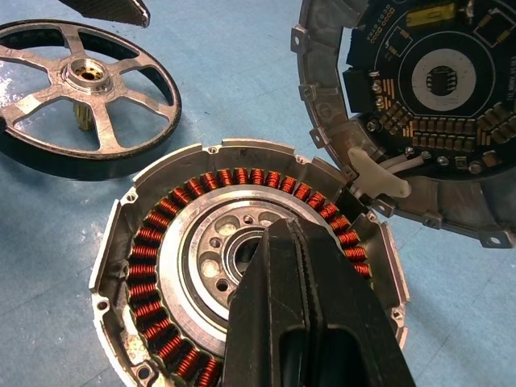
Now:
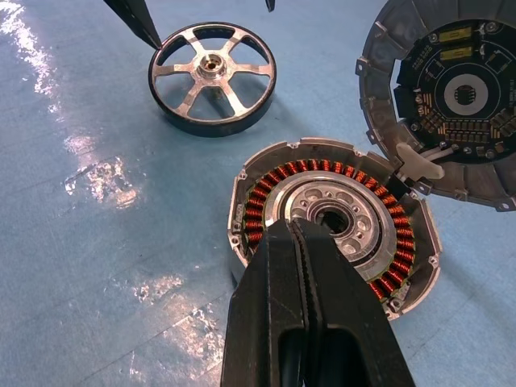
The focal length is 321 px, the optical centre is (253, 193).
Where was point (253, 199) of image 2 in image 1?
[146, 231]
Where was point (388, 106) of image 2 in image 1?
[336, 96]
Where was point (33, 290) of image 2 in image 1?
out of view
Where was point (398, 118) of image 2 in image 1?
[350, 114]
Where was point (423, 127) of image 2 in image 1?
[383, 127]
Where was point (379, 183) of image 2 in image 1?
[327, 200]
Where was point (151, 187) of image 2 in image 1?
[22, 209]
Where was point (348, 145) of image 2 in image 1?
[287, 149]
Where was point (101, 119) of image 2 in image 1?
out of view
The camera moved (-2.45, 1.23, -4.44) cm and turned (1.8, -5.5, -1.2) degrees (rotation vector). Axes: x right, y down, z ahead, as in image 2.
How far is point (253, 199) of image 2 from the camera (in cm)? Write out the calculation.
In image 1: (146, 231)
Lens distortion: small
Corrected for the turn = (146, 231) rotated by (-1.8, 5.5, 1.2) degrees = (178, 238)
Shift in x = 178 − 253 = -75 px
Pixels from centre = 178 − 253 = -75 px
Depth = (focal length × move right − pixels from centre × move ahead) / shift = (321 × (-2.45) − (-75) × (-4.44)) / (-75) = (-786.45 − 333) / (-75) = -1119.45 / (-75) = 14.9 cm
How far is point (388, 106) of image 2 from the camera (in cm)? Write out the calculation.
In image 1: (336, 96)
Lens distortion: small
Corrected for the turn = (336, 96) rotated by (-1.8, 5.5, 1.2) degrees = (371, 106)
Shift in x = 371 − 388 = -17 px
Pixels from centre = 371 − 253 = 118 px
Depth = (focal length × move right − pixels from centre × move ahead) / shift = (321 × (-2.45) − 118 × (-4.44)) / (-17) = (-786.45 − (-523.92)) / (-17) = -262.53 / (-17) = 15.4 cm
